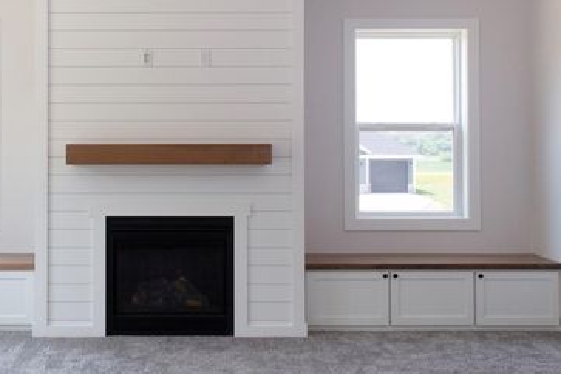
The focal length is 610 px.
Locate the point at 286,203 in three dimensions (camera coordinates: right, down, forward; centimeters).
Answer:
(3, 10, 432)

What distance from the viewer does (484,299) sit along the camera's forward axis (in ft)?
15.5

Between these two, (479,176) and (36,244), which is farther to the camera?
(479,176)

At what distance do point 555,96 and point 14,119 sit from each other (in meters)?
3.98

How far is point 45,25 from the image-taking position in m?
3.92

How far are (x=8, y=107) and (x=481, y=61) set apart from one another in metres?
3.65

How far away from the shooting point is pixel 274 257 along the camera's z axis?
4345mm

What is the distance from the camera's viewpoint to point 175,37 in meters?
4.11

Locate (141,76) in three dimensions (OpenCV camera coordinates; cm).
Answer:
(-96, -76, 410)

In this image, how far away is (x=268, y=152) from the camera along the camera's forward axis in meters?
4.09

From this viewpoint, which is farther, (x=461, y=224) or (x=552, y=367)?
(x=461, y=224)

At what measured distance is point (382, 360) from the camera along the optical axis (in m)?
4.03

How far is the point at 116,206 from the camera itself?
13.6 feet

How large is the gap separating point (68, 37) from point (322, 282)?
2.45 meters

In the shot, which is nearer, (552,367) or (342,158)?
(552,367)

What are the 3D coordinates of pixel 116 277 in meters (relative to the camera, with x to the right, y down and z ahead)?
(-1.14, 0.62, 4.20)

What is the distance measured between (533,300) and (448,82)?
1686 millimetres

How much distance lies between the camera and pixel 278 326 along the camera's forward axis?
434 cm

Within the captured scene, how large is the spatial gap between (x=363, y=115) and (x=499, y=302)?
63.8 inches

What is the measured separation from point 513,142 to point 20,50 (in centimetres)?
385

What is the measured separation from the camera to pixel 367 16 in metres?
4.81
